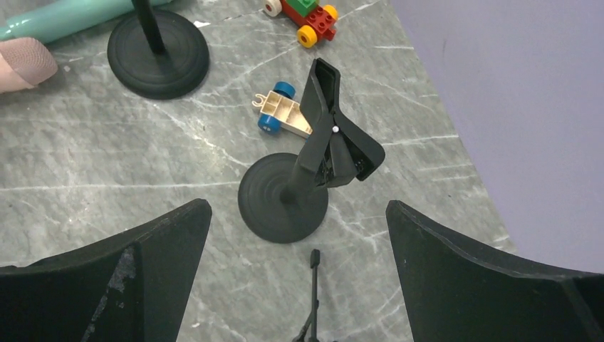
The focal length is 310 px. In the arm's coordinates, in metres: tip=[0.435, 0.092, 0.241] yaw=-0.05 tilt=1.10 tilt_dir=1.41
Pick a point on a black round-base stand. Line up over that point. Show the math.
Black round-base stand: at (280, 221)
Spot straight below the gripper: (261, 225)
Gap right in the picture ≈ 0.022 m
Gap up in the picture ≈ 0.005 m
Picture right, in the arm's axes = (cos(yaw), sin(yaw)) = (cos(-0.05), sin(-0.05)) = (0.999, -0.050)
Picture up, in the arm's axes = (-sin(yaw), cos(yaw)) = (0.050, 0.999)
Move = gap right × picture right + gap up × picture up = 0.022 × (0.999, -0.050) + 0.005 × (0.050, 0.999) = (0.022, 0.004) m
Goal = tip + move = (0.435, 0.092) + (0.022, 0.004) = (0.457, 0.096) m
Length of the move = √(0.022² + 0.004²) = 0.022 m
Lined up before moving (within 0.02 m)? 0.022 ≥ 0.02, so no
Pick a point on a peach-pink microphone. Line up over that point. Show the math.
Peach-pink microphone: at (28, 64)
Spot straight below the gripper: (261, 225)
Gap right in the picture ≈ -0.245 m
Gap up in the picture ≈ 0.157 m
Picture right, in the arm's axes = (cos(yaw), sin(yaw)) = (cos(-0.05), sin(-0.05)) = (0.999, -0.050)
Picture up, in the arm's axes = (-sin(yaw), cos(yaw)) = (0.050, 0.999)
Move = gap right × picture right + gap up × picture up = -0.245 × (0.999, -0.050) + 0.157 × (0.050, 0.999) = (-0.237, 0.169) m
Goal = tip + move = (0.435, 0.092) + (-0.237, 0.169) = (0.198, 0.261) m
Length of the move = √((-0.237)² + 0.169²) = 0.291 m
Lined up before moving (within 0.02 m)? 0.291 ≥ 0.02, so no
